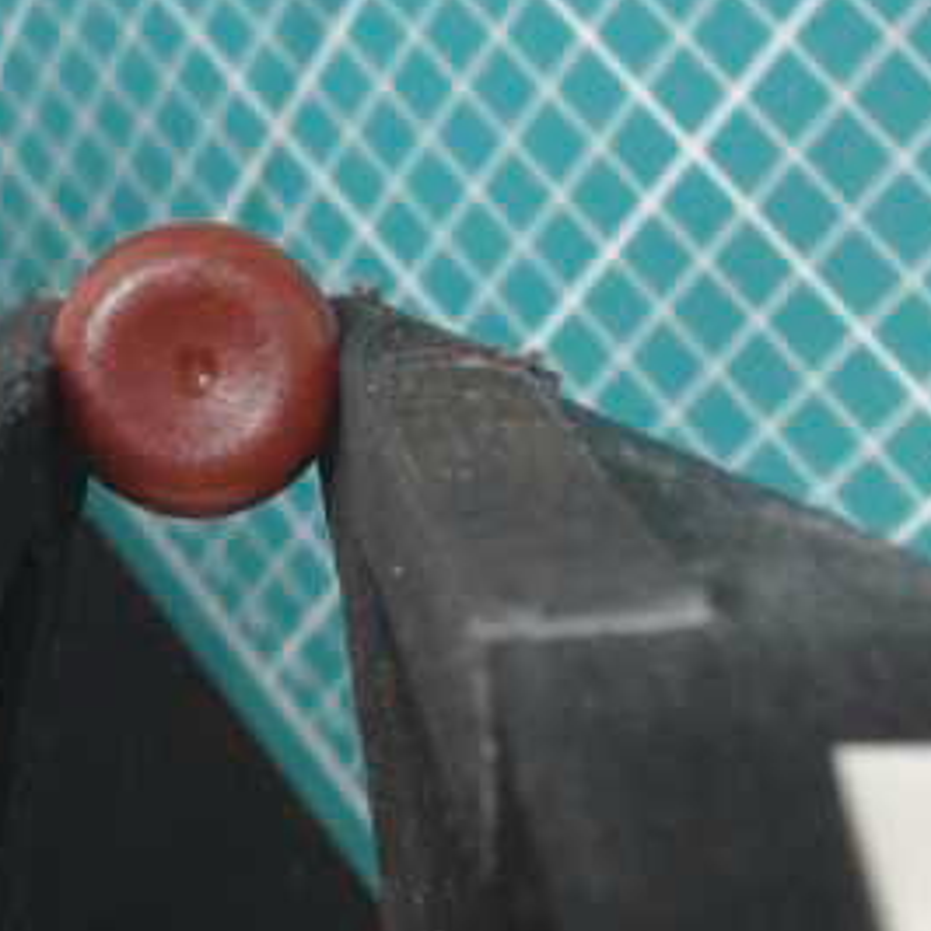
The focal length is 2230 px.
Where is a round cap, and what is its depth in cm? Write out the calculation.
Pixel: (197, 369)
Edge pixels: (160, 230), (247, 507)
Size in the image = sqrt((247 - 160)^2 + (507 - 230)^2) = 290 px
True size: about 1.8 cm
Depth = focal length * true size / size in the image = 2230 * 1.8 / 290 = 13.8 cm
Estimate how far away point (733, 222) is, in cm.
27.1
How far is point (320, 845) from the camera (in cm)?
36.5
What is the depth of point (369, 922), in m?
0.36
